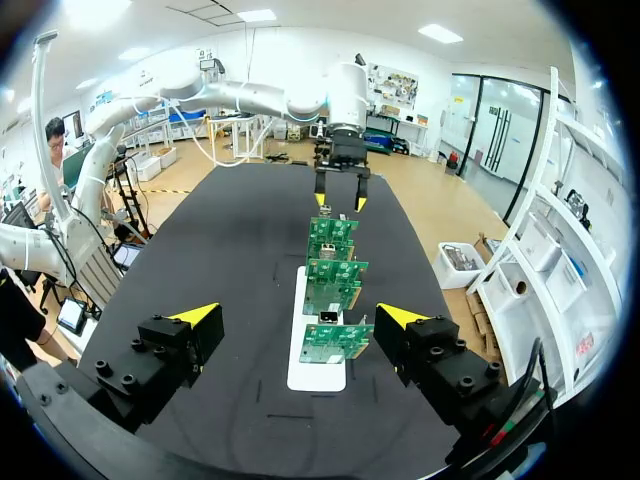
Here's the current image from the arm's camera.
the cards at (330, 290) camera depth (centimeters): 25.6
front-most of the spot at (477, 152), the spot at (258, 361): spot at (258, 361)
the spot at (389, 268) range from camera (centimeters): 41.4
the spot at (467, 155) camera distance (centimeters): 309.7
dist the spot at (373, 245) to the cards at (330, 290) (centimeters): 25.0
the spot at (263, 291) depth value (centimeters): 35.2
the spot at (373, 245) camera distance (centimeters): 46.8
